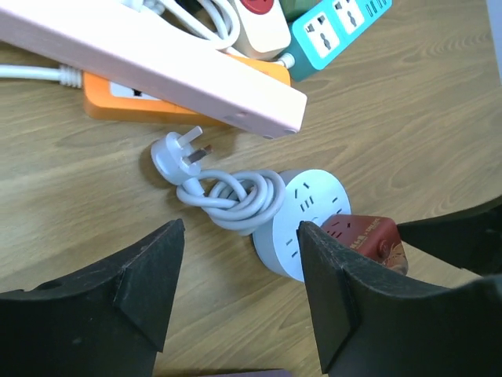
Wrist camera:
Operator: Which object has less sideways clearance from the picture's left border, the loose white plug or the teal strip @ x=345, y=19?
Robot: the loose white plug
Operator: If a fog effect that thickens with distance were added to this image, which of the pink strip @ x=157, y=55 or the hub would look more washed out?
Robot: the hub
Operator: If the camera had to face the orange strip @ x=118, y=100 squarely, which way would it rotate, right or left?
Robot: left
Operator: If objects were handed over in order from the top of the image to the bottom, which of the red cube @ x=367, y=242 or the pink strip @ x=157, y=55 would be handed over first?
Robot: the pink strip
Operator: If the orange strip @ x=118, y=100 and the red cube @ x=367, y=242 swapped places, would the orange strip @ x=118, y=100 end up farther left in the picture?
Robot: no
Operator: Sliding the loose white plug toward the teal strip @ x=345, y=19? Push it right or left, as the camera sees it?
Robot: right
